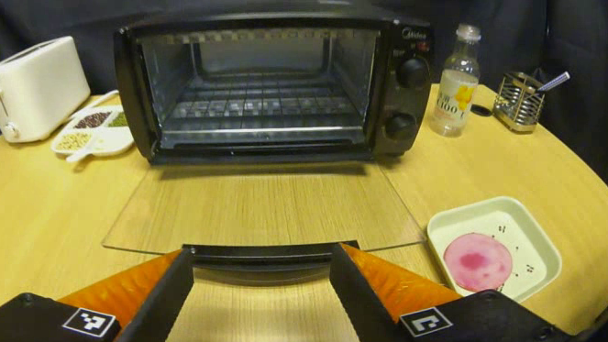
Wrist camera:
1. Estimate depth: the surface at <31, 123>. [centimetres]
About 31.2 cm.
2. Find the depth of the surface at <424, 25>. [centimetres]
Maybe 24.1 cm.
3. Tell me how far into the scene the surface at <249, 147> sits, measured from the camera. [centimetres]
I'd estimate 31.6 cm.
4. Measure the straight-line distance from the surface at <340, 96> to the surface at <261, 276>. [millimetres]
Roughly 280 mm in a straight line.
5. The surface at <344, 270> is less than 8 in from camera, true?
Yes
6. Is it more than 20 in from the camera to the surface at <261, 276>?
No
